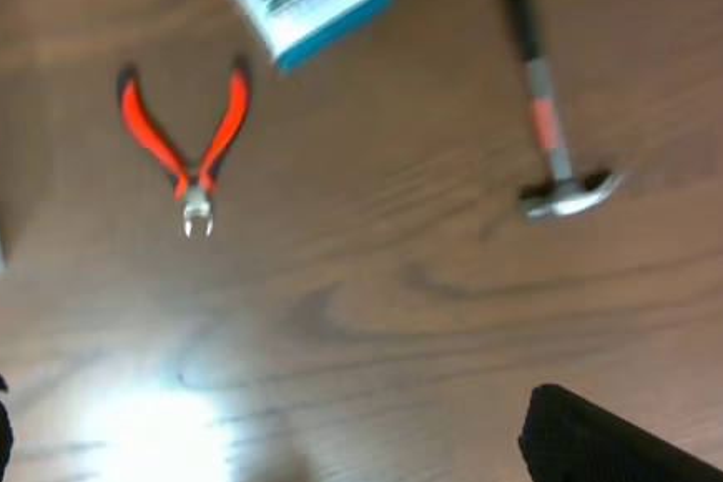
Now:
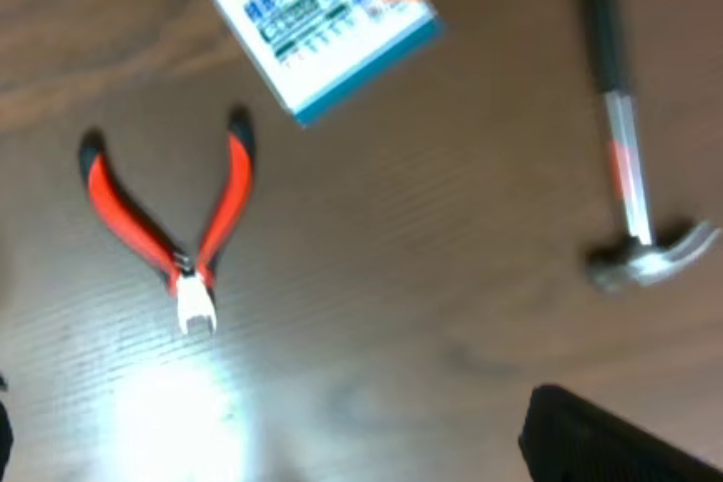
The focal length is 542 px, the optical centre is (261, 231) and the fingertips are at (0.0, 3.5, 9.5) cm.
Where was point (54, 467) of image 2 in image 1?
[71, 344]
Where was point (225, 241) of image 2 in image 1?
[223, 154]
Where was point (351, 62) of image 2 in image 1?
[325, 18]
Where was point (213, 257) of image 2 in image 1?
[213, 166]
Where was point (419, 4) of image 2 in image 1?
out of view
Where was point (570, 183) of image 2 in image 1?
[504, 133]
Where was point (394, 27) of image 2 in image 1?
out of view
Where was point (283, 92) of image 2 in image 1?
[272, 36]
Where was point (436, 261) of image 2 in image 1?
[396, 189]
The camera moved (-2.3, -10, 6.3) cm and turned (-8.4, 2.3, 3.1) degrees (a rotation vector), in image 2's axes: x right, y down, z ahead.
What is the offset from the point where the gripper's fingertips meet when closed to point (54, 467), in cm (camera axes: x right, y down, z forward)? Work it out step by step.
Match in image 1: (71, 344)
Lens distortion: small
Corrected for the turn = (71, 344) rotated by (8.4, -2.3, -3.1) degrees = (55, 275)
Shift in y = 275 - 467 = -192 px
Pixels from centre = 275 - 231 = 44 px
Depth = (focal length * move down - pixels from centre * move ahead) / shift = (542 * (-10) - 44 * 6.3) / (-192) = (-5420 - 277.2) / (-192) = -5697.2 / (-192) = 29.7 cm
Right of the camera ~ -11.5 cm
Down from the camera ~ 13.1 cm
From the fingertips = (right, down, depth) - fingertips = (-11.5, 13.1, 29.7) - (0.0, 3.5, 9.5) = (-11.5, 9.6, 20.2) cm
Between the fingers? no
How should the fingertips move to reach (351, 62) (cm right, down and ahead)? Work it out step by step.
Match in image 1: (325, 18)
Lens distortion: small
Corrected for the turn = (325, 18) rotated by (8.4, -2.3, -3.1) degrees = (292, -82)
Shift in y = -82 - 62 = -144 px
Pixels from centre = -82 - 231 = -313 px
Depth = (focal length * move down - pixels from centre * move ahead) / shift = (542 * (-10) - (-313) * 6.3) / (-144) = (-5420 - (-1971.9)) / (-144) = -3448.1 / (-144) = 23.9 cm
Right of the camera = (x - centre x) * depth / focal length = (351 - 261) * 23.9 / 542 = 4.0 cm
Down from the camera = (y - centre y) * depth / focal length = (62 - 231) * 23.9 / 542 = -7.5 cm
From the fingertips = (right, down, depth) - fingertips = (4.0, -7.5, 23.9) - (0.0, 3.5, 9.5) = (4.0, -11.0, 14.4) cm
Between the fingers? no
